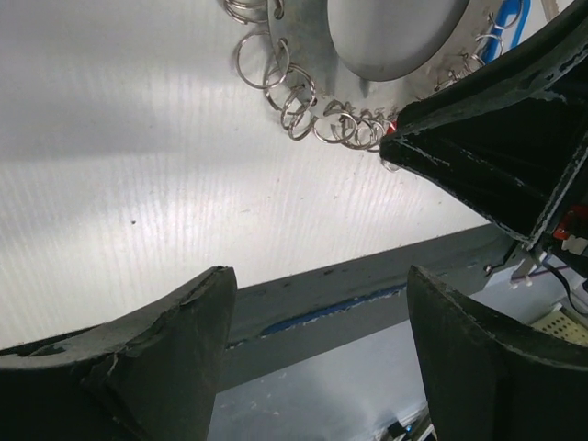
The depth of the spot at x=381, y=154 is 8 inches.
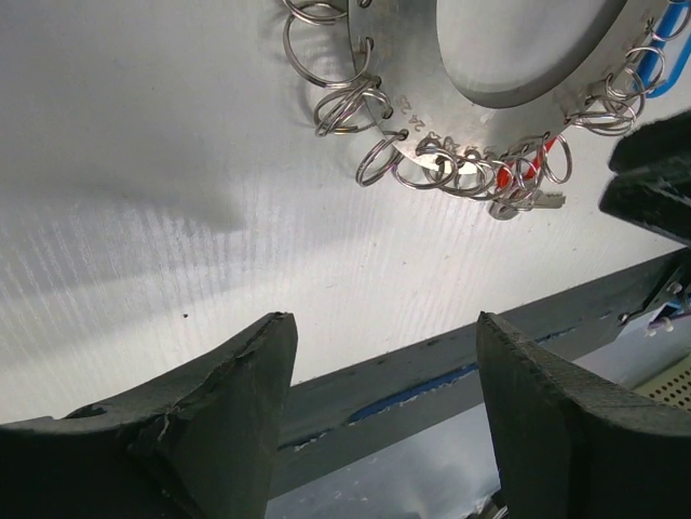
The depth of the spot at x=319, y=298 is 8 inches.
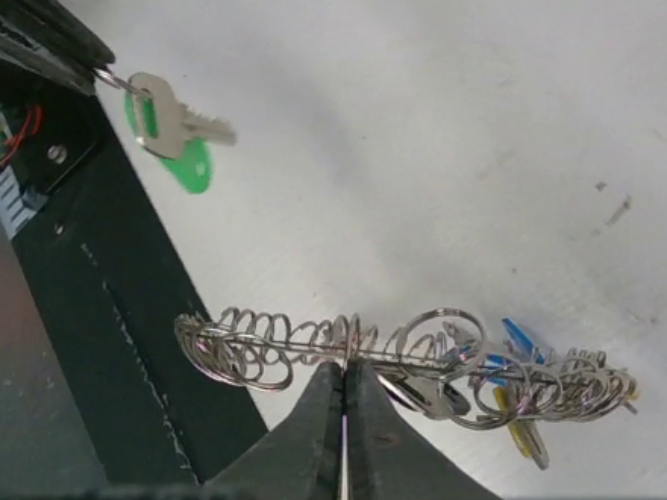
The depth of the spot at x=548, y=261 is 13 inches.
